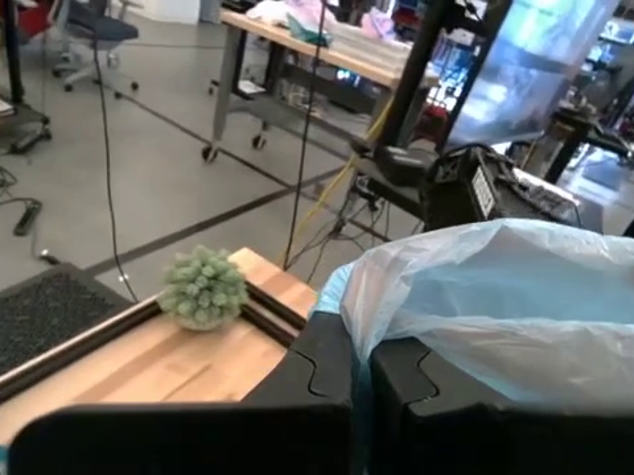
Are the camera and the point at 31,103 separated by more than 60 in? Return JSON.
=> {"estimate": true}
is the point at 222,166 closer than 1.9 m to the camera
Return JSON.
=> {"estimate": false}
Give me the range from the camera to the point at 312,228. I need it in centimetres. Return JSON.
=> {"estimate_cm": 269.3}
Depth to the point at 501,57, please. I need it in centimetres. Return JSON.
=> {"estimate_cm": 79.1}
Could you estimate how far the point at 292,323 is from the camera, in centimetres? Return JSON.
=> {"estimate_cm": 82.3}
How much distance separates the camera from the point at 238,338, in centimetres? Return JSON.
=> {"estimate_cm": 76.9}
